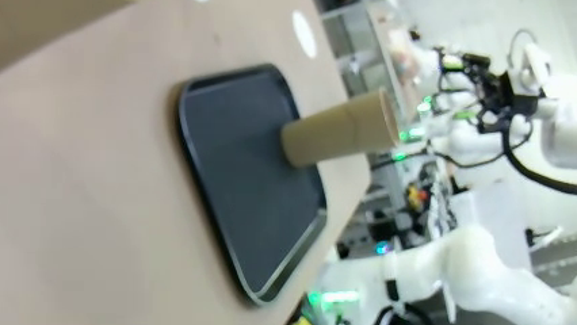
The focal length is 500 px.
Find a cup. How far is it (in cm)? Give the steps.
Position in the image: (358, 125)
Opposite edges: (334, 107), (343, 156)
Apparent size = √((343 − 334)² + (156 − 107)²) = 50 px
Real size ≈ 6.9 cm
Distance = focal length × real size ÷ apparent size = 500 × 6.9 ÷ 50 = 69.0 cm
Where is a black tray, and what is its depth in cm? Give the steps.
Position in the image: (264, 205)
Opposite edges: (221, 74), (290, 275)
Apparent size = √((290 − 221)² + (275 − 74)²) = 213 px
Real size ≈ 26.2 cm
Distance = focal length × real size ÷ apparent size = 500 × 26.2 ÷ 213 = 61.5 cm
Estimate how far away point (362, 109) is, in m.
0.634
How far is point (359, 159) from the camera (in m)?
1.098
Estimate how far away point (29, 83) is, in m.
0.328
